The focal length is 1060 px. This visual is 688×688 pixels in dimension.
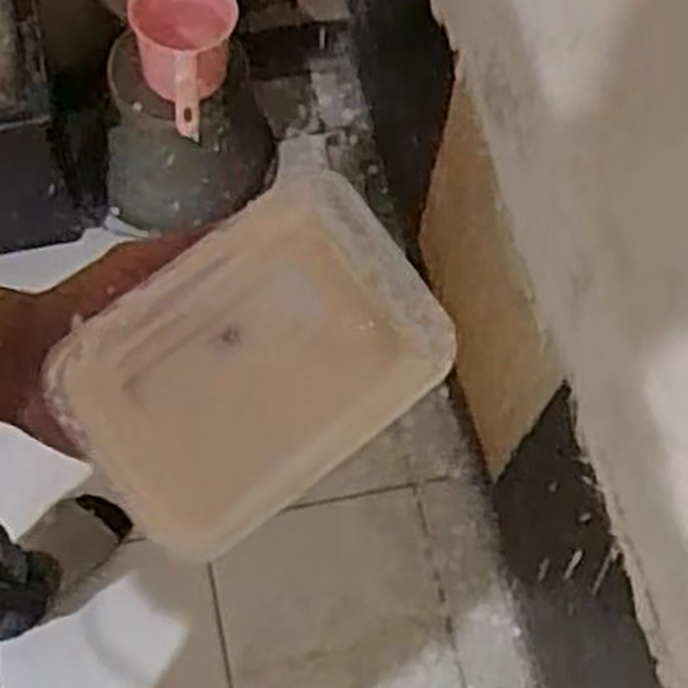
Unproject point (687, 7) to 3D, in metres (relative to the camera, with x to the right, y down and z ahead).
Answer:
(0.212, -0.209, 0.678)

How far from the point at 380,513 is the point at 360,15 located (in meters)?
0.75

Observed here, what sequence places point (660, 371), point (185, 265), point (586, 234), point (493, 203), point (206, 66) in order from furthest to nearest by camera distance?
point (206, 66), point (493, 203), point (586, 234), point (660, 371), point (185, 265)

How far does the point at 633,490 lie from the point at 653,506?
33 millimetres

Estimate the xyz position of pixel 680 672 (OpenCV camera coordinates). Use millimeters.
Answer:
(279, 274, 895)

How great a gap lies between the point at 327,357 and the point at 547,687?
1010 mm

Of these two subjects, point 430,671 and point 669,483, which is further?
point 430,671

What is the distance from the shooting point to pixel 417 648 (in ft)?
4.58

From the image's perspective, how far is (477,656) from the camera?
1.39 m

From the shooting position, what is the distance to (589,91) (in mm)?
827

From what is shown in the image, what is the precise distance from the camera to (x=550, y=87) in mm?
902

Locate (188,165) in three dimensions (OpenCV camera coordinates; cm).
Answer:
(-21.5, -24.6, 145.0)

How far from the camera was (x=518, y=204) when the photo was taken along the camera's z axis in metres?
1.04

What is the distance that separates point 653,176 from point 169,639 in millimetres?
935

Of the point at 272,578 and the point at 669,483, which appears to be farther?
the point at 272,578

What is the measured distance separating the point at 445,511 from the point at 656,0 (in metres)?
0.88

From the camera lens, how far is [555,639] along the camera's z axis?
4.541ft

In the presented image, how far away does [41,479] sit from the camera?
1.39m

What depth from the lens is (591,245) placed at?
3.017 ft

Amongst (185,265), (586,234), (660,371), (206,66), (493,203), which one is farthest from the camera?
(206,66)

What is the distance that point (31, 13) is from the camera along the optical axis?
1.33 metres

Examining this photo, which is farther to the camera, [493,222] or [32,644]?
[32,644]

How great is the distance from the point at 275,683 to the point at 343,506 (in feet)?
0.83
